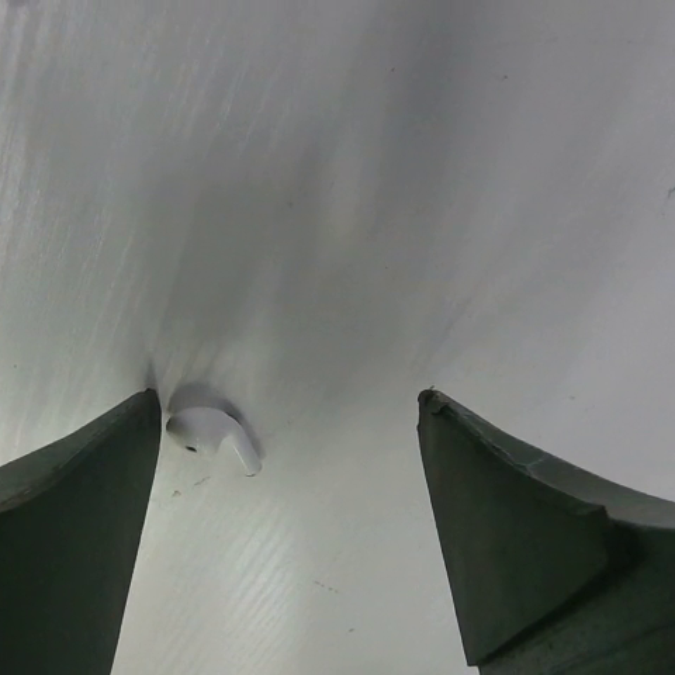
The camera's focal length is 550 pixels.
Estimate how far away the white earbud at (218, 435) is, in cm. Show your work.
Physical size ≈ 2.8 cm
Edges: (173, 416), (257, 452)
Apparent size = √((257 − 173)² + (452 − 416)²) = 91 px
Depth = focal length × physical size / apparent size = 550 × 2.8 / 91 = 16.9 cm
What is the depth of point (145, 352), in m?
0.142
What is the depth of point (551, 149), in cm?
13.1
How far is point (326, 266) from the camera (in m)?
0.138
